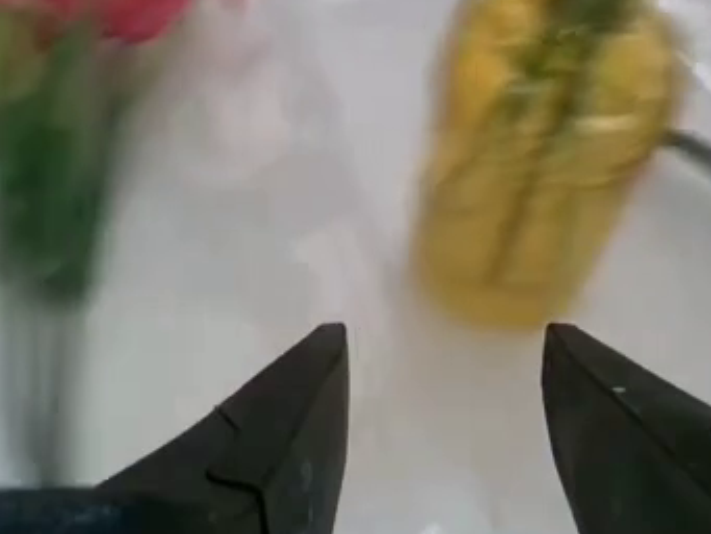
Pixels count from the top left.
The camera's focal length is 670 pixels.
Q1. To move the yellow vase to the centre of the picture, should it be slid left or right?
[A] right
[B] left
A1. B

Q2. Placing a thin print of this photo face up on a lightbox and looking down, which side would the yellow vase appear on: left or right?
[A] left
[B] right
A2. B

